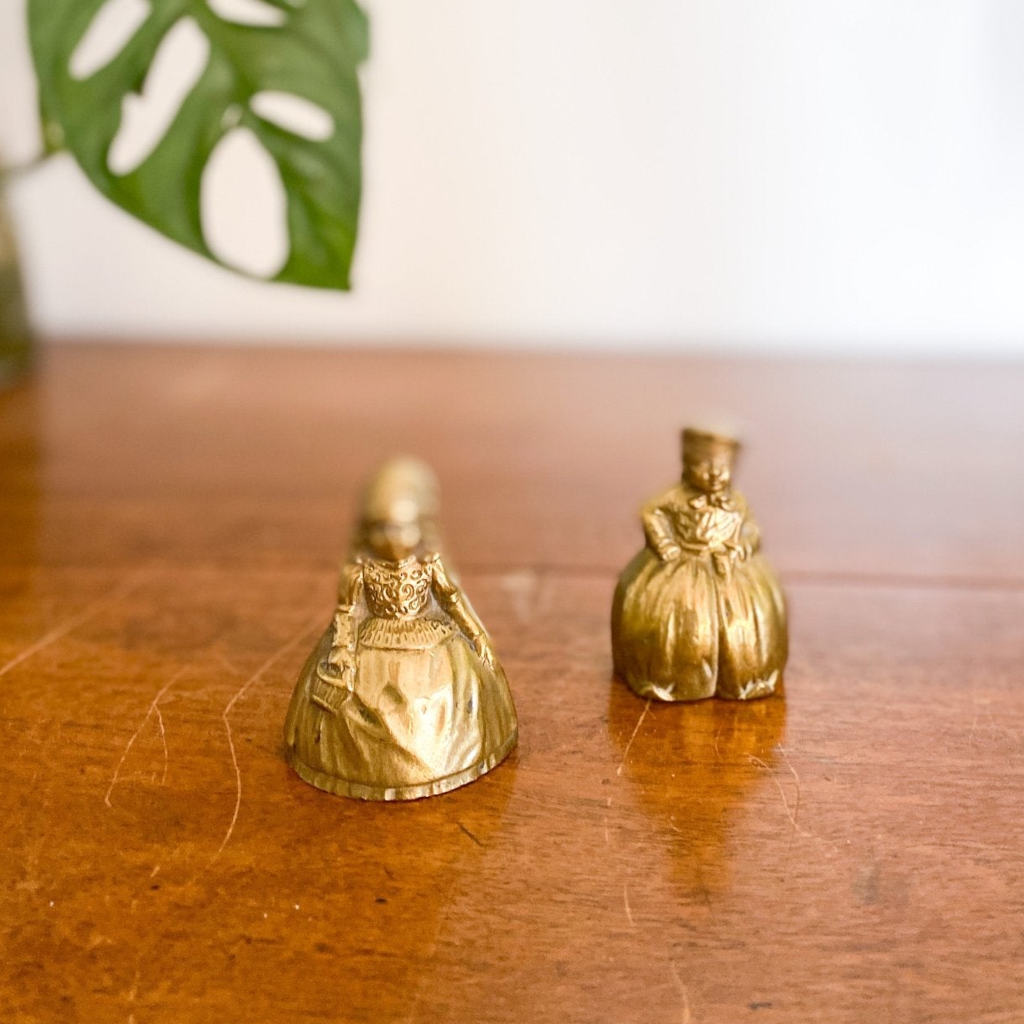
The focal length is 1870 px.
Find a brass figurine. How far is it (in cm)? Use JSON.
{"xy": [401, 663], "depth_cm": 39.9}
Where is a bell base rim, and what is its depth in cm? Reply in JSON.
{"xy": [407, 789], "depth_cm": 40.3}
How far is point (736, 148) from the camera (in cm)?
68.0
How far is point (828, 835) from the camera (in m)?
0.397
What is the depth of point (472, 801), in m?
0.406
